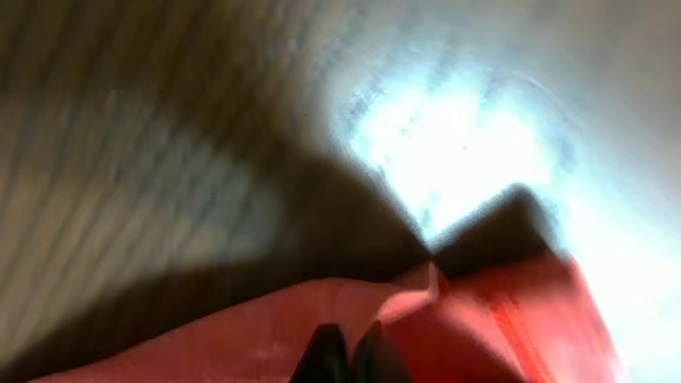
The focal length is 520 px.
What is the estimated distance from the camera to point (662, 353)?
5.69 inches

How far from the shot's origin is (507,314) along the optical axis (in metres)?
0.116

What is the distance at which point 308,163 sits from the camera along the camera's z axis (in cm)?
9.6

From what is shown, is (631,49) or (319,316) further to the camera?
(319,316)

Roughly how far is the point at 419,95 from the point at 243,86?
0.098 ft

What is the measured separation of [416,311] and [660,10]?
7.3 centimetres

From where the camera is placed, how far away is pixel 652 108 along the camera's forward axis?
0.316ft

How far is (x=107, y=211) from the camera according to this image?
97 mm

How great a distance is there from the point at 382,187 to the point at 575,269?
53 millimetres

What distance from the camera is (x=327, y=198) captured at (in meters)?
0.101

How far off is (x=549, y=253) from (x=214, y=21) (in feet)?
0.280

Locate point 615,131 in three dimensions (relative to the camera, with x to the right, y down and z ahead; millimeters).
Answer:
(53, -12, 98)

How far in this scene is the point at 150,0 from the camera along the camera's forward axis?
0.250 feet

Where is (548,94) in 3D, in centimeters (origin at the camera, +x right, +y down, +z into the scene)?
(3.7, -1.7, 9.2)

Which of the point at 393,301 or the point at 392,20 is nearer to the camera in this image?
the point at 392,20

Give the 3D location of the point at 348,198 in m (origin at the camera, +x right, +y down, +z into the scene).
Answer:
(0.002, 0.001, 0.101)

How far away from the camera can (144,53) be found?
0.081 meters

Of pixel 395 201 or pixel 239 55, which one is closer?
pixel 239 55

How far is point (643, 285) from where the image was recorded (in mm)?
126

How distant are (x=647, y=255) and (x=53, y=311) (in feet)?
0.433

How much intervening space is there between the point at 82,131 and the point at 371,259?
0.199ft
